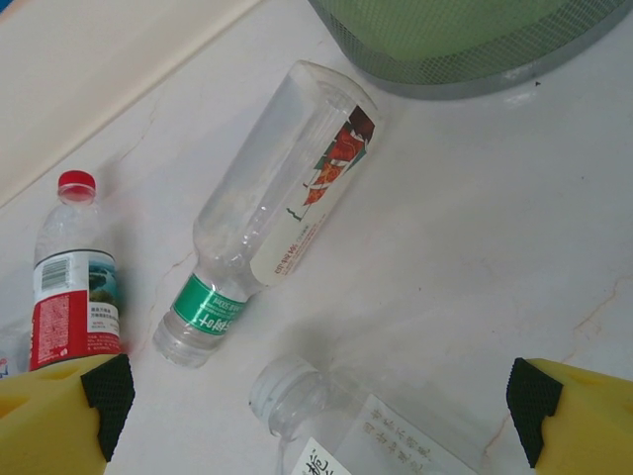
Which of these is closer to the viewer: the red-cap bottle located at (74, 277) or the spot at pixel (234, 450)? The spot at pixel (234, 450)
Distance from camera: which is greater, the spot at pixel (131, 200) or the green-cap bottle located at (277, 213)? The spot at pixel (131, 200)
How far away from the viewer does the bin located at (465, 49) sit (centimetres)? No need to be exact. 21 centimeters
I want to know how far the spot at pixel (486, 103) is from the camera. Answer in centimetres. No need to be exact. 24 centimeters
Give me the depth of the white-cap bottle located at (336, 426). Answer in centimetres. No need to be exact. 22 centimeters
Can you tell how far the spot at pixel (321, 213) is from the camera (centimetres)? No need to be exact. 24 centimeters
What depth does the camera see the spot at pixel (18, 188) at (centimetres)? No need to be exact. 53 centimeters
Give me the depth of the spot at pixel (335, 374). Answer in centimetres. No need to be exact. 23 centimeters
